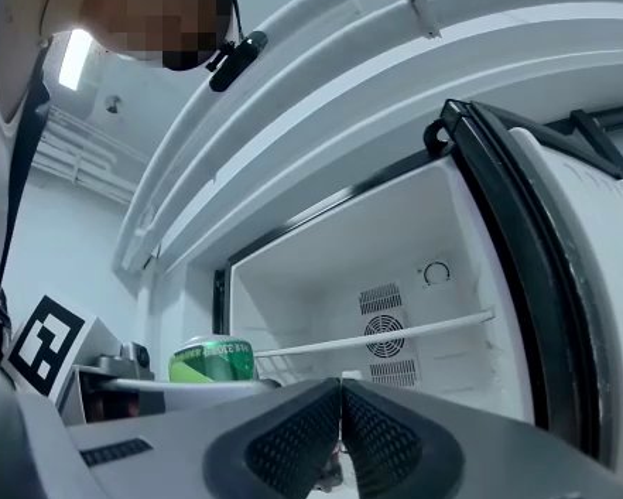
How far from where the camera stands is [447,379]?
266mm

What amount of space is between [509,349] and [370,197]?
20.2 cm

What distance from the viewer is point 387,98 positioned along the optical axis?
0.823 m

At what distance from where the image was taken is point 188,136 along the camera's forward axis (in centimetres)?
91.7

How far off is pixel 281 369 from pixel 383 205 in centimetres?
33.4

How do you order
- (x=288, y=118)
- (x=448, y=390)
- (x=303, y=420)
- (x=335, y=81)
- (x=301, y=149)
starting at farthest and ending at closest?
1. (x=301, y=149)
2. (x=288, y=118)
3. (x=335, y=81)
4. (x=448, y=390)
5. (x=303, y=420)

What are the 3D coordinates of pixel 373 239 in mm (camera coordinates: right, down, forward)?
(92, -16, 307)

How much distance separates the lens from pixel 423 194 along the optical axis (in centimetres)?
22.2

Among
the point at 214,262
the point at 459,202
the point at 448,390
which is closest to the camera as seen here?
the point at 459,202

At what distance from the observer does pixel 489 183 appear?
0.403 feet

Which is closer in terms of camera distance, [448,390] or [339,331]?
[448,390]

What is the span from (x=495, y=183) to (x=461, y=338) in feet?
0.906

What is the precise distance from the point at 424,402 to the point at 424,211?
0.770ft

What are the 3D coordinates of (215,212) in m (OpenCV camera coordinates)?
(-0.674, -0.264, 1.470)

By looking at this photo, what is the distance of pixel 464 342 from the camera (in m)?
0.270

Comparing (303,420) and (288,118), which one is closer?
(303,420)

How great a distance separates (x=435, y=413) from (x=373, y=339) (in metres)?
0.164

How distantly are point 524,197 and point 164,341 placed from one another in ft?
7.379

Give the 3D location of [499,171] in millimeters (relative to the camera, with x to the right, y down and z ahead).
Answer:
(127, -59, 112)

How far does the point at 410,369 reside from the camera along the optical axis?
0.311 metres

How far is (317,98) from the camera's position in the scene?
2.844 feet

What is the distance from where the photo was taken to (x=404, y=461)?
0.046 m

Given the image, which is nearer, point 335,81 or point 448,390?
point 448,390
